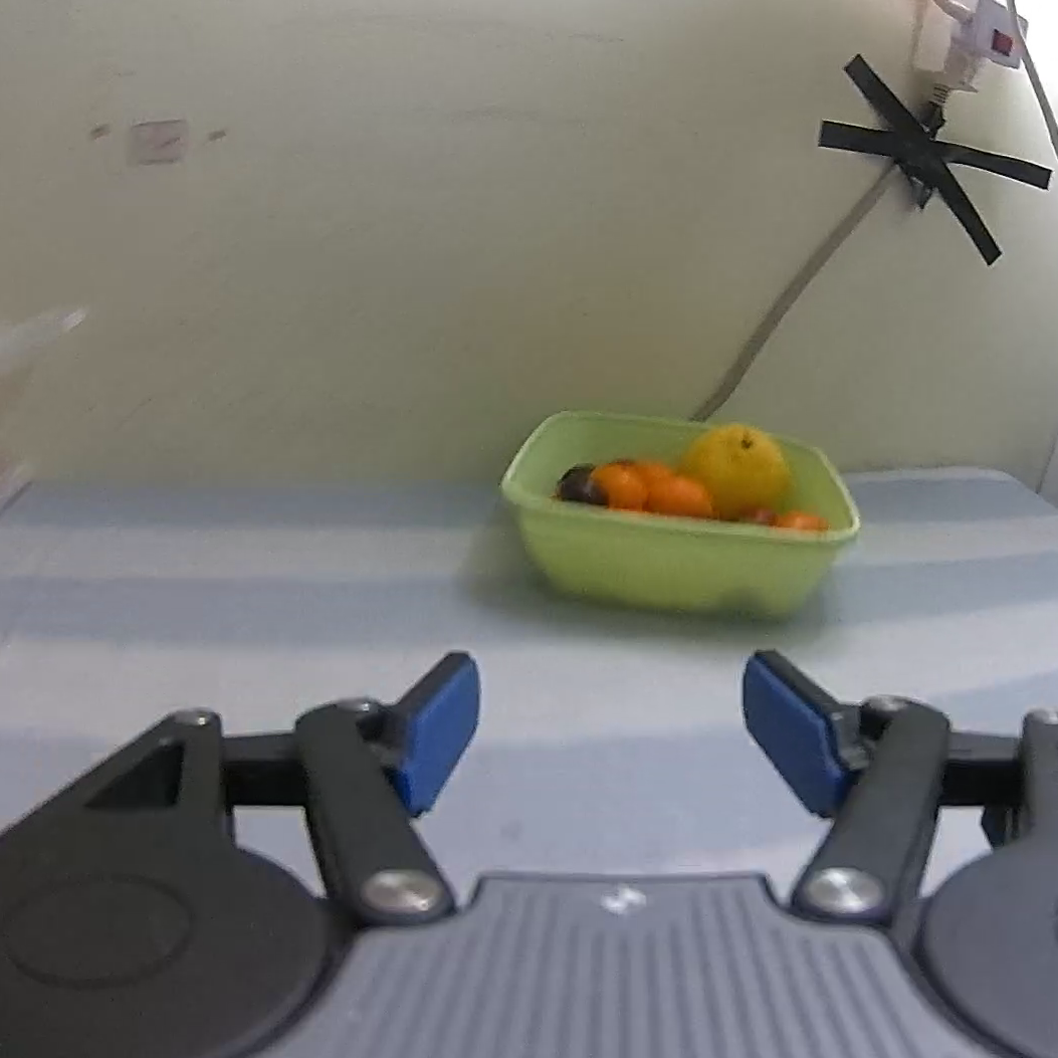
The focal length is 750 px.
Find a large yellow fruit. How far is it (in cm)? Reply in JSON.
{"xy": [742, 463], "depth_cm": 42.2}
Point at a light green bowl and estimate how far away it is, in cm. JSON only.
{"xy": [668, 564], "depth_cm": 34.0}
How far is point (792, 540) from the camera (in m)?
0.324
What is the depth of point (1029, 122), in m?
0.488
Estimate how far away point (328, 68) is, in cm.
34.9
